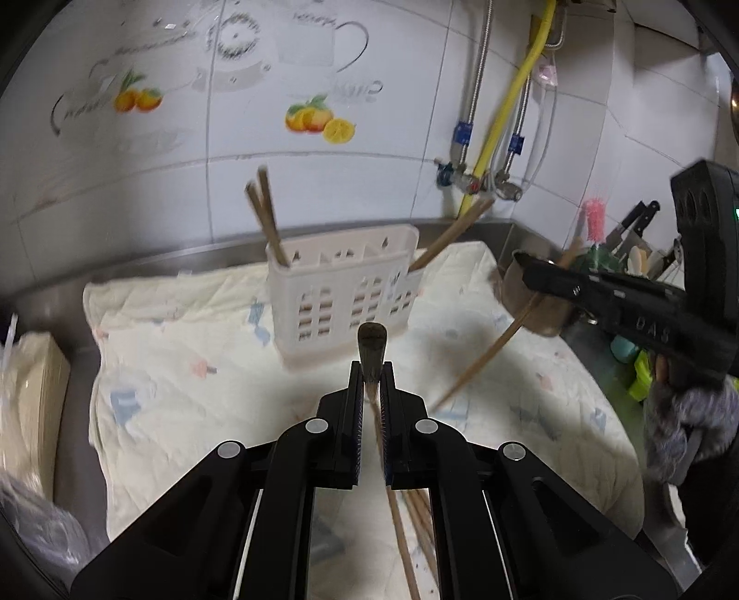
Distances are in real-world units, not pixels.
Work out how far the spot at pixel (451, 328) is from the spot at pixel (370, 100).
~36.8cm
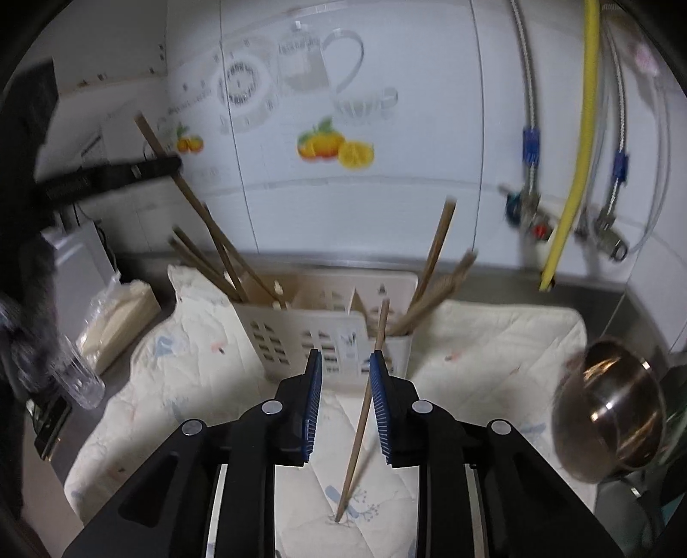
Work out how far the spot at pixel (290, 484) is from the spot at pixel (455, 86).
~47.6cm
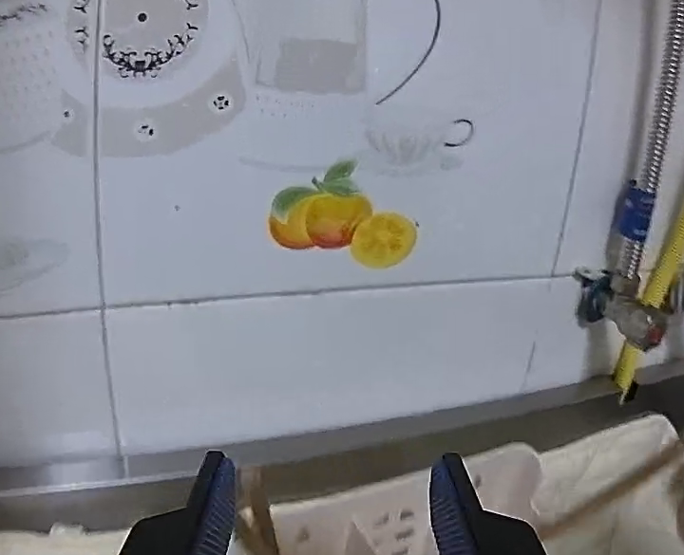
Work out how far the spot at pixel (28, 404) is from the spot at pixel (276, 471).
~17.2cm
